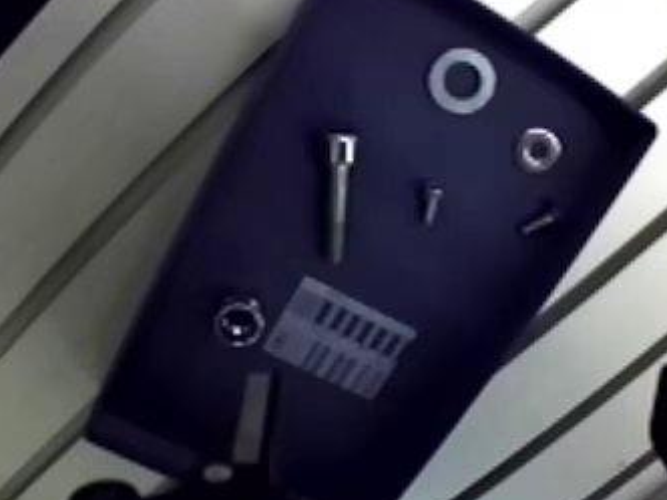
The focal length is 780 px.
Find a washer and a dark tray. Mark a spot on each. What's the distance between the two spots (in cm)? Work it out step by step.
Washer: pixel (461, 57), depth ≈ 25.4 cm
Dark tray: pixel (396, 326), depth ≈ 30.0 cm
Gap across the image ≈ 9.6 cm
Depth gap = 30.0 - 25.4 = 4.6 cm
Straight-line distance = sqrt(gap across the image^2 + depth gap^2) = sqrt(9.6^2 + 4.6^2) = 10.6 cm
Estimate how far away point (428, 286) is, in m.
0.293
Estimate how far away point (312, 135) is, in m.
0.267
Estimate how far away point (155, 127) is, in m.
0.268
